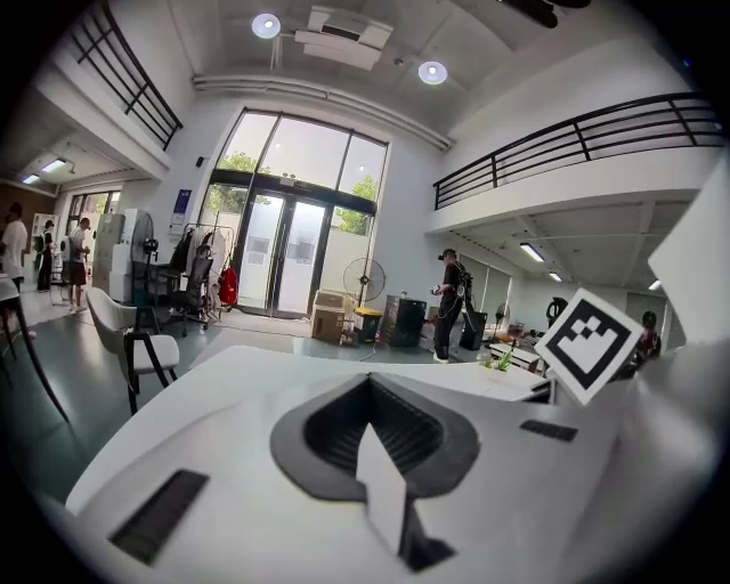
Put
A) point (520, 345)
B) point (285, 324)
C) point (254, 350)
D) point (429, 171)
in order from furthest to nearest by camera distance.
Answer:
1. point (520, 345)
2. point (429, 171)
3. point (285, 324)
4. point (254, 350)

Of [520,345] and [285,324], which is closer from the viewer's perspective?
[285,324]

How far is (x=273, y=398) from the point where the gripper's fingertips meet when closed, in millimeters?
310

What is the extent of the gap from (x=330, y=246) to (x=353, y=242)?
50.0cm

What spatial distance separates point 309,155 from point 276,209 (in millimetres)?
1409

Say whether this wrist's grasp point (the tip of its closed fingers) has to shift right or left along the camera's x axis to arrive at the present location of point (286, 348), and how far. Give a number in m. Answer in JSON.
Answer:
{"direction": "left", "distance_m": 1.064}

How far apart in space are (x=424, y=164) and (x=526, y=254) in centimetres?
381.4

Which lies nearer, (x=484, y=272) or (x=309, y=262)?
(x=309, y=262)

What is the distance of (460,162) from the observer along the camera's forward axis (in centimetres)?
311.9

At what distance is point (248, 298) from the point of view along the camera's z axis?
3.002m

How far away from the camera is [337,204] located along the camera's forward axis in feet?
10.889

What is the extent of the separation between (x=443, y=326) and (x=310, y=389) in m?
2.763

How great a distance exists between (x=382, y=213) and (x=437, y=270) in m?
1.912

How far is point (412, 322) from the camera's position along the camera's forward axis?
9.932 feet

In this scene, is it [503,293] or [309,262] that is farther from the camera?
[503,293]

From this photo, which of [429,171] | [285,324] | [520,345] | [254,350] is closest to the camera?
[254,350]

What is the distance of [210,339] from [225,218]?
2380mm

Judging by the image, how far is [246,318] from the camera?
8.774 feet

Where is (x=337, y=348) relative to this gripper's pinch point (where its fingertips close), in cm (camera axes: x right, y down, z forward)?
(-45.4, 79.1, 234.9)

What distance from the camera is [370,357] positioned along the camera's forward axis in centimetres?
238.1

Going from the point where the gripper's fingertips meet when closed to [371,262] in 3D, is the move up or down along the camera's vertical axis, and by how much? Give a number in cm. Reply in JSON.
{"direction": "up", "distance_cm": 63.8}

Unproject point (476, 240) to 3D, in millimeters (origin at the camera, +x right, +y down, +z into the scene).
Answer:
(2941, -1396, 4092)

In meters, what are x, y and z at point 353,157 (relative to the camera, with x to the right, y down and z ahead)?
(-0.324, -3.071, 3.355)

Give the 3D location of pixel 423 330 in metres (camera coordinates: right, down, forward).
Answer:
(1.084, 0.740, 3.166)

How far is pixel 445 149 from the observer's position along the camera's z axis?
11.567ft

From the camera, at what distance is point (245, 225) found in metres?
2.815

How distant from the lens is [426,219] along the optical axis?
381.6 centimetres
